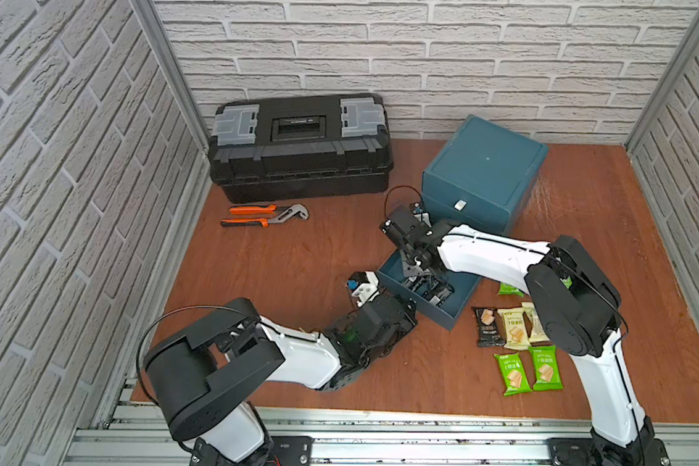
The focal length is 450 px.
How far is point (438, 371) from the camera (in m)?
0.858
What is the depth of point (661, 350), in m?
0.887
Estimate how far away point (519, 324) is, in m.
0.899
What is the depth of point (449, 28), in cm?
100.7
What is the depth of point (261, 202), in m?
1.086
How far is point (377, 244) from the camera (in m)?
1.036
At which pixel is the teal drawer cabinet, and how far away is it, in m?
(484, 173), 0.878 m
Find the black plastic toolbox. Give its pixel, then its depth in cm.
(290, 147), 98.7 cm
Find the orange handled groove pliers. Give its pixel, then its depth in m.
(272, 213), 1.073 m
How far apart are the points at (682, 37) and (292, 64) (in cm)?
90.3
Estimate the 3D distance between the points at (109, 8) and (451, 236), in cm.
77.9
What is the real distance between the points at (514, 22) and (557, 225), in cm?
48.1
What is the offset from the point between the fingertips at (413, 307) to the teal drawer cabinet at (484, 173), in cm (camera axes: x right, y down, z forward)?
14.0, -27.1, -2.5
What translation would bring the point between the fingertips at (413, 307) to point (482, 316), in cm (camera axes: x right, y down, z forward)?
14.2, 2.0, 0.5
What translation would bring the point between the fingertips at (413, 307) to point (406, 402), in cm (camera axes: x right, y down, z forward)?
-1.4, 15.3, -8.1
